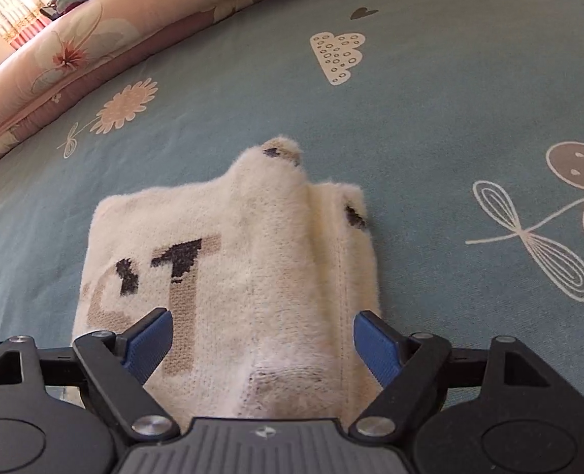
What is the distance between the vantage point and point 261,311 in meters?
0.198

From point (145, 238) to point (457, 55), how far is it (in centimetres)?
36.7

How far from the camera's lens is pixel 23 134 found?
0.773 m

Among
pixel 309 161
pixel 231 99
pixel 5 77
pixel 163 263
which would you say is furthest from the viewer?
pixel 5 77

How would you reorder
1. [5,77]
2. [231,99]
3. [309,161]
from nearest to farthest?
[309,161] < [231,99] < [5,77]

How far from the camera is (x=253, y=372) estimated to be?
17.2 cm

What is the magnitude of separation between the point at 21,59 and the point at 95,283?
726mm

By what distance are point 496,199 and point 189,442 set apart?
0.276 meters

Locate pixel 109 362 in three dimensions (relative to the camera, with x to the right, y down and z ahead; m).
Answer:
(-0.041, 0.029, 0.075)

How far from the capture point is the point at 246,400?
0.164 metres

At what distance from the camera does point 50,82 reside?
0.660 metres

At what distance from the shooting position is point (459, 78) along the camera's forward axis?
0.335m

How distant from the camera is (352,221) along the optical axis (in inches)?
10.21

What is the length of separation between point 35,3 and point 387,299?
2.637 m

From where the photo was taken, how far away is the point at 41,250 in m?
0.458

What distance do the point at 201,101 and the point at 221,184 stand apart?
274 mm

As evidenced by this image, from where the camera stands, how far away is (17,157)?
2.470ft

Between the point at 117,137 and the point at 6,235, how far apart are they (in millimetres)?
288

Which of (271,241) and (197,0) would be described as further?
(197,0)

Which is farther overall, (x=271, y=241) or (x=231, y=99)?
(x=231, y=99)

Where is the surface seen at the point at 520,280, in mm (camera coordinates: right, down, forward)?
(156, 30, 222)

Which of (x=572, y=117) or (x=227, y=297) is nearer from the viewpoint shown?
(x=227, y=297)

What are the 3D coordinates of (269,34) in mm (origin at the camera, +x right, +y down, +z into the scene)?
(-31, -318, 531)
